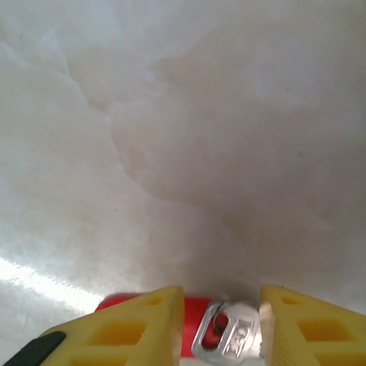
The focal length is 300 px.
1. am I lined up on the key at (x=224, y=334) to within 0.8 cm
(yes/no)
no
